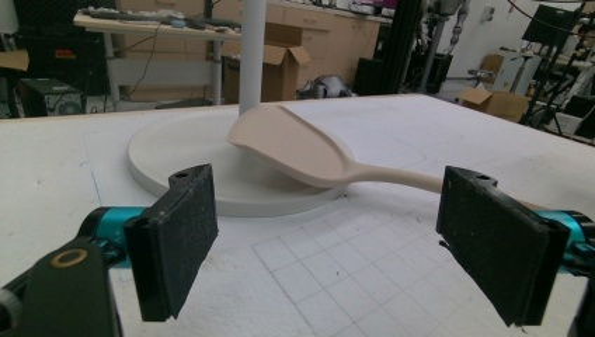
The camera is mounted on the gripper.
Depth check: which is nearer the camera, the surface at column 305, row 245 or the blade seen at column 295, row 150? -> the surface at column 305, row 245
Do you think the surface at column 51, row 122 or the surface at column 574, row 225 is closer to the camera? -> the surface at column 574, row 225
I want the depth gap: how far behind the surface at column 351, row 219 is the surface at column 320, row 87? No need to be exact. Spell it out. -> two hundred thirty-eight centimetres
